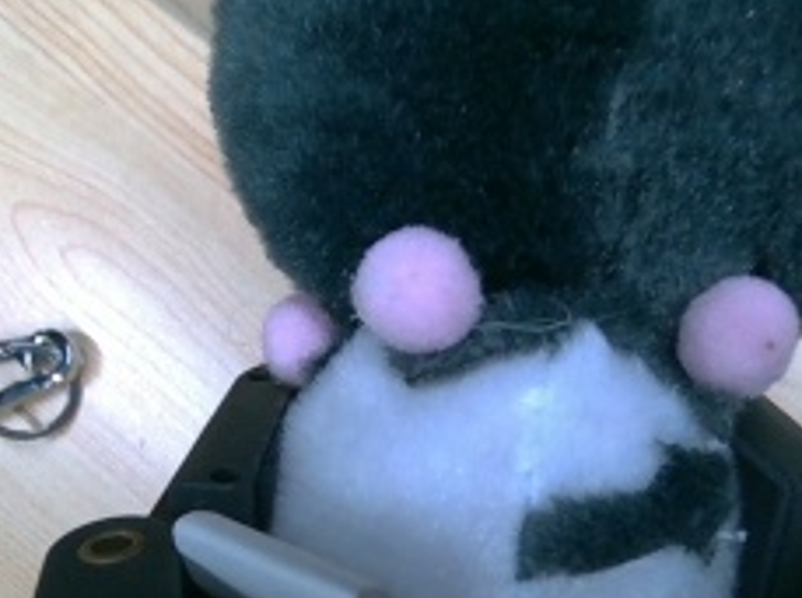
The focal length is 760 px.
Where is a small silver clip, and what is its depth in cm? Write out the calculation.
Location: (47, 354)
Opposite edges: (1, 344), (25, 439)
Size in pixels = sqrt((25 - 1)^2 + (439 - 344)^2) = 98 px
True size ≈ 3.1 cm
Distance from the camera = focal length * true size / size in pixels = 760 * 3.1 / 98 = 24.0 cm
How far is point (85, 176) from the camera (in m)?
0.236
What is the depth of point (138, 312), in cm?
23.5
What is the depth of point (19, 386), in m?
0.229
